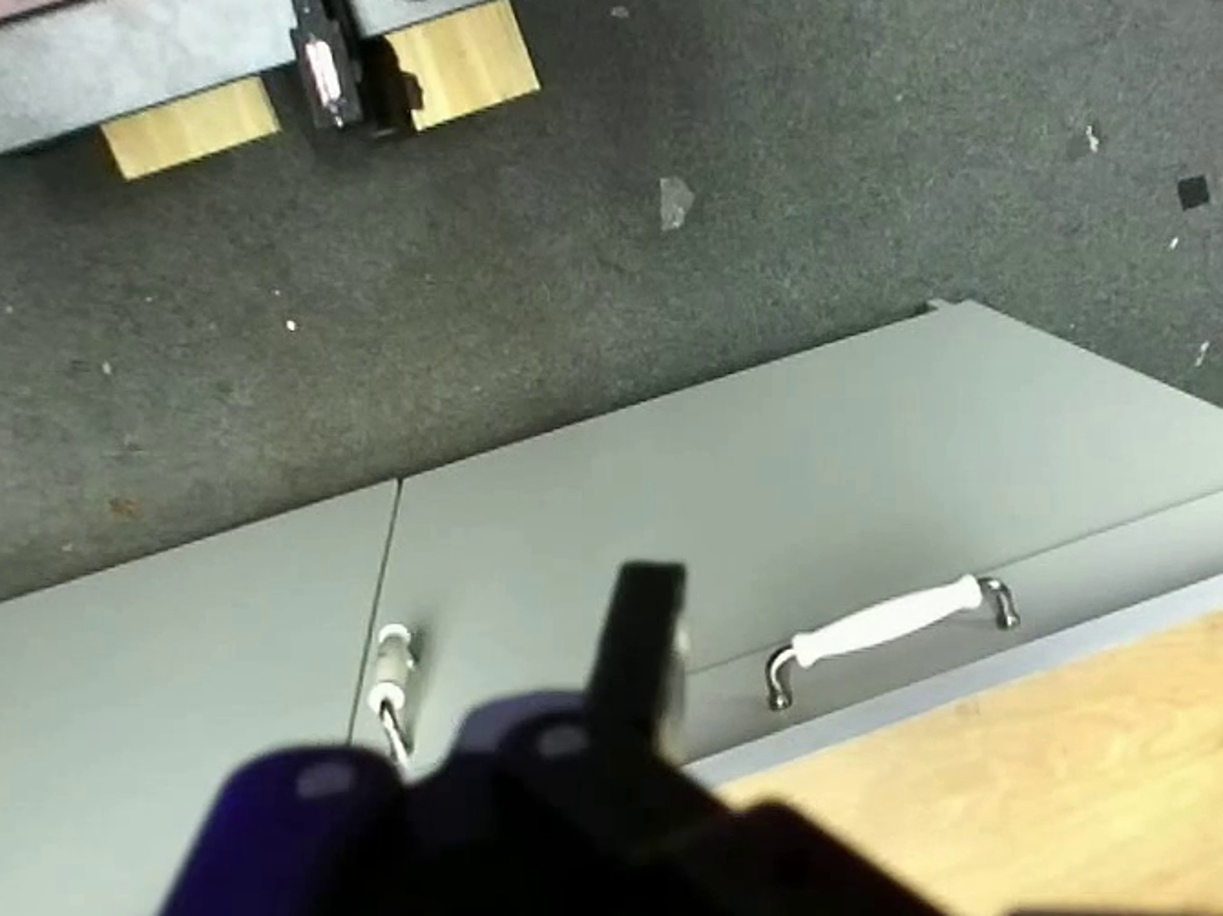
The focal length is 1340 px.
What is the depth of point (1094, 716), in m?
0.665
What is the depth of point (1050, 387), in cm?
110.1
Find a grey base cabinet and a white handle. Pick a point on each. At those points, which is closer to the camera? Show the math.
Grey base cabinet: pixel (831, 464), depth ≈ 107.2 cm
White handle: pixel (891, 621), depth ≈ 75.2 cm
Depths: 75.2 < 107.2
Closer to the camera: white handle
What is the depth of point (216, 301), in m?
1.358
